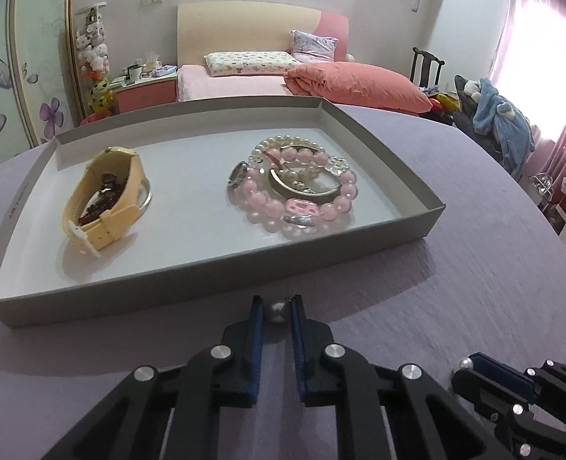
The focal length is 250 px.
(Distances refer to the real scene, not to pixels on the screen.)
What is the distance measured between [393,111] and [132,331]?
137.0 cm

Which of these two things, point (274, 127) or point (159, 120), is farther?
point (274, 127)

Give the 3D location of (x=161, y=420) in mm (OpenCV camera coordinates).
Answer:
(-38, 58, 54)

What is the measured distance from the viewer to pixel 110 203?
0.457ft

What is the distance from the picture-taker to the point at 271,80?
4.602ft

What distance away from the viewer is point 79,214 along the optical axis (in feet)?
0.433

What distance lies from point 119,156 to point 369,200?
0.651ft

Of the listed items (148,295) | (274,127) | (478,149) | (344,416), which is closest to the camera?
(344,416)

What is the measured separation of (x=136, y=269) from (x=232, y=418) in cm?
9.9

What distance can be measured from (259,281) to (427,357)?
110 millimetres

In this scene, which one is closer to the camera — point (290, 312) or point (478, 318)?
point (290, 312)

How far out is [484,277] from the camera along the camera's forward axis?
16.4cm

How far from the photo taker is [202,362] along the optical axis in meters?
0.070

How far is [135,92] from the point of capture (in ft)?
4.386

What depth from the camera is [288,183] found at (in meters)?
0.191

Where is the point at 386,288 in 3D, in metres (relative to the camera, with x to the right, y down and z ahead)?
(0.066, 0.036, 0.147)

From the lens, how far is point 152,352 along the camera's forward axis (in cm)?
10.2

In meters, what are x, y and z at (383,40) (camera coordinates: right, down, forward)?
(1.046, -1.988, 1.903)

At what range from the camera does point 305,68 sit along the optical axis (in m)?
1.110

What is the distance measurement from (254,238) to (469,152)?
46.2 centimetres

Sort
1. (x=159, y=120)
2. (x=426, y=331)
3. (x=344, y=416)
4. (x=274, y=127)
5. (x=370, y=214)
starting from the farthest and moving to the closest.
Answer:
(x=274, y=127)
(x=159, y=120)
(x=370, y=214)
(x=426, y=331)
(x=344, y=416)

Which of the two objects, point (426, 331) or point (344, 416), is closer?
point (344, 416)

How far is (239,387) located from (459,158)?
1.437ft
